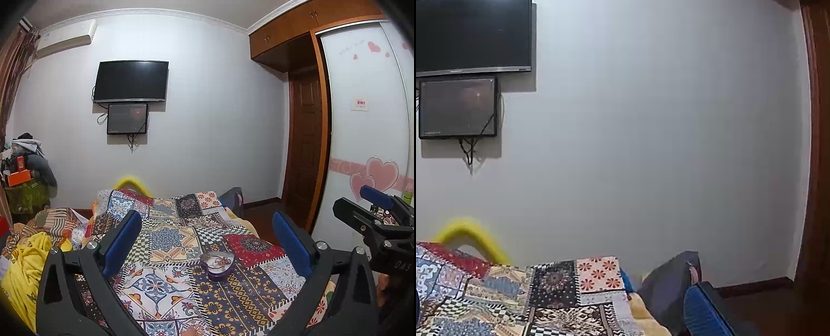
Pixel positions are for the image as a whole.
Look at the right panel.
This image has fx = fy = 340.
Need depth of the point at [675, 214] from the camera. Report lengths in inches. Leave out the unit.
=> 71.1
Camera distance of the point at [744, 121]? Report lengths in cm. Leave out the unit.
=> 187.4
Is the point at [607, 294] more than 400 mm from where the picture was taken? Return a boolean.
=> true
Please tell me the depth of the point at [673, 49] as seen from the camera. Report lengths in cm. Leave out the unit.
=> 172.9
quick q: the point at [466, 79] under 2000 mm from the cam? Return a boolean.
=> true
